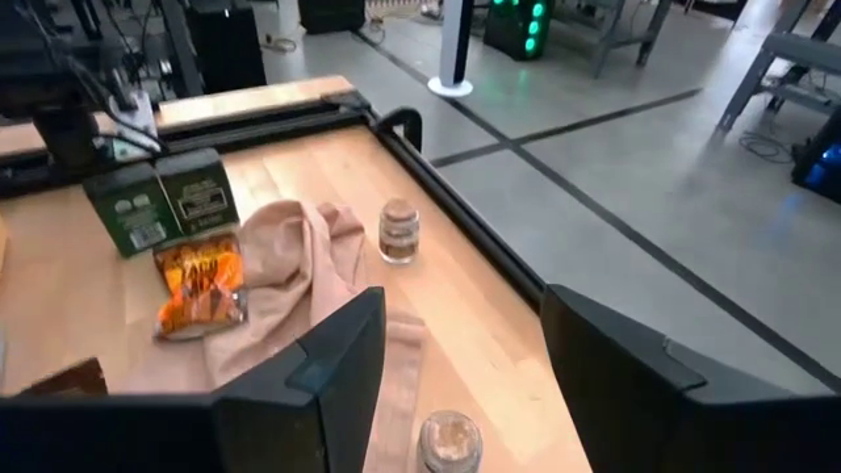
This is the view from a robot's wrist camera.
Operator: Does the distance from the fingertips to the tan-lidded jar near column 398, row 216, in a straight line, come to more than 200 mm?
A: Yes
B: No
Robot: A
Operator: if the gripper shifts left, is it moving away from the packet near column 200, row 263?
A: No
B: Yes
Robot: A
Operator: Work out the camera-relative left/right, up/down and forward/back move that takes the dark green box near column 126, row 196 to the spot where the packet near column 200, row 263 is.
A: right 62 mm, up 63 mm and forward 14 mm
B: right 62 mm, down 63 mm and forward 14 mm
C: left 62 mm, down 63 mm and forward 14 mm
D: left 62 mm, up 63 mm and forward 14 mm
Robot: B
